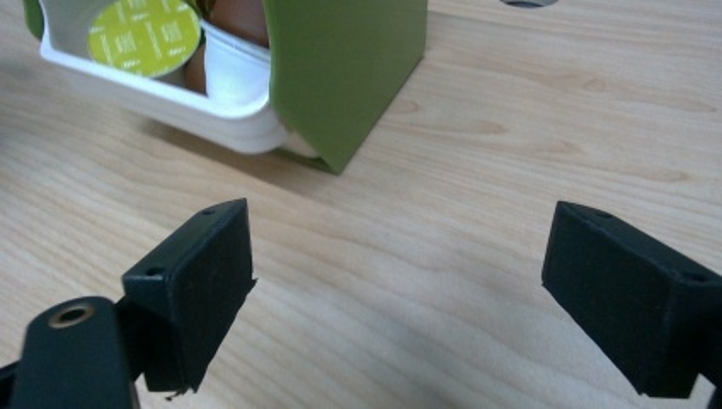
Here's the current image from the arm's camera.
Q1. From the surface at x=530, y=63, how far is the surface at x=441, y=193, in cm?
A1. 12.3

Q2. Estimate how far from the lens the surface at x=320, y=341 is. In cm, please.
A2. 13.9

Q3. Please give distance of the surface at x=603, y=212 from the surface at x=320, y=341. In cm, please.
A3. 10.3

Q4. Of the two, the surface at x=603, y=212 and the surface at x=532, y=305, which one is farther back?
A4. surface at x=532, y=305

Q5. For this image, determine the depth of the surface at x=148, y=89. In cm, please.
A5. 14.1

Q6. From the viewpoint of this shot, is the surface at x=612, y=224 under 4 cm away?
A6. No.

